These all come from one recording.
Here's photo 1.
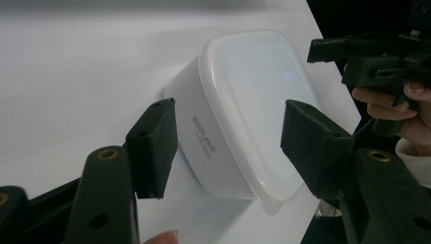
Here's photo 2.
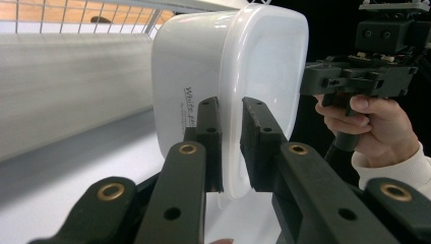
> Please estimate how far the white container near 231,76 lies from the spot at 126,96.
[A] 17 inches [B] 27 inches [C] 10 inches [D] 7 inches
C
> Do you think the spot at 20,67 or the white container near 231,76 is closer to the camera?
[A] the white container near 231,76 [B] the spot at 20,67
A
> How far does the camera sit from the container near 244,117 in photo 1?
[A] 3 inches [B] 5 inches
B
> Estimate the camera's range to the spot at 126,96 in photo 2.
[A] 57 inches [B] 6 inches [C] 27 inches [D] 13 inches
D
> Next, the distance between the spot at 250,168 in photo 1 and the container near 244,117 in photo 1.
1 inch
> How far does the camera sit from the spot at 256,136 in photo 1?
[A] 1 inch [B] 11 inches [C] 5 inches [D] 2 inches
C
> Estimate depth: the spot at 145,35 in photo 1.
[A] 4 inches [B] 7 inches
B
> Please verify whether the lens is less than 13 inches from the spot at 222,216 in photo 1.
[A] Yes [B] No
A
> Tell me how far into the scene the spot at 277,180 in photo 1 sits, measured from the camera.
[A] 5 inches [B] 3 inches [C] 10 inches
A
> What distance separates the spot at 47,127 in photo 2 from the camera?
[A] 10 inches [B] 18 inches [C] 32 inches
A
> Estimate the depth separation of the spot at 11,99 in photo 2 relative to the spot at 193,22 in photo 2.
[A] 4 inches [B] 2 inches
A
